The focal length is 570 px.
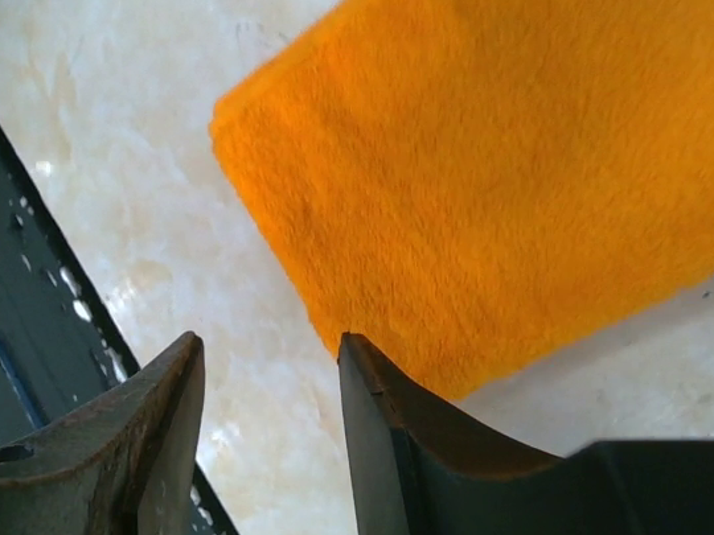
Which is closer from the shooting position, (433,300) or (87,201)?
(433,300)

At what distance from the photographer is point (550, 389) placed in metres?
0.185

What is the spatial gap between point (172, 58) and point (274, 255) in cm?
9.3

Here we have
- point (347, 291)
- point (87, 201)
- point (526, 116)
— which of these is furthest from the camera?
point (87, 201)

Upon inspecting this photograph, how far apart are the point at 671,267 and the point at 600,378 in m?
0.041

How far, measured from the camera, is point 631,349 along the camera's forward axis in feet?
0.577

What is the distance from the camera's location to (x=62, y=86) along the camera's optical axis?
250mm

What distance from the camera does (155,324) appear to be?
0.785ft

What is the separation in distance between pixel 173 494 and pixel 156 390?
0.019m

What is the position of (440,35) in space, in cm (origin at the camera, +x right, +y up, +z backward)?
(2.4, 6.8, -17.0)

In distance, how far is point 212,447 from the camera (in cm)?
23.3

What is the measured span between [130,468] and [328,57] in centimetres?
15.0

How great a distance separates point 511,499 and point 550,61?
14.2cm

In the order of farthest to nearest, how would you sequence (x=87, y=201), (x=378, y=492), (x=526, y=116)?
(x=87, y=201)
(x=526, y=116)
(x=378, y=492)

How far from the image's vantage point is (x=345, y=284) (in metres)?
0.191

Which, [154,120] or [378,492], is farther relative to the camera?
[154,120]

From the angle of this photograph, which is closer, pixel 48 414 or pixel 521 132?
pixel 521 132

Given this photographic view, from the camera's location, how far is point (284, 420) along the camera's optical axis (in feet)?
0.720

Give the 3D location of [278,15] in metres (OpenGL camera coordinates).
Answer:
(-0.029, 0.094, -0.209)

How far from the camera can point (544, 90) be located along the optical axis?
16.2cm

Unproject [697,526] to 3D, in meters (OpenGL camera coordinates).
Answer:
(0.019, -0.014, -0.034)

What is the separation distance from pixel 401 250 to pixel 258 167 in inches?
2.32

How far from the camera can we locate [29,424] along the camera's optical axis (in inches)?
10.31
